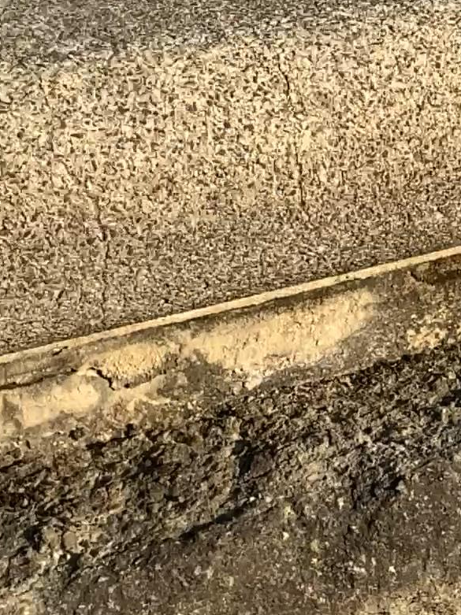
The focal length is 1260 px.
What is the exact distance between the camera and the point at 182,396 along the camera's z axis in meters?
0.83

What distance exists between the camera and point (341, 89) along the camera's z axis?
656 mm

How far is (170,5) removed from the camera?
0.70 metres

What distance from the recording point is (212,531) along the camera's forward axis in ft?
2.37

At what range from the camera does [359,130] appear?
659mm

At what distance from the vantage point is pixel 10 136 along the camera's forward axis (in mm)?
610

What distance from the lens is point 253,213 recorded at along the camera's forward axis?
25.8 inches

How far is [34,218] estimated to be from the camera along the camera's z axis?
24.2 inches

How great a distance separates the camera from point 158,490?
0.76 metres
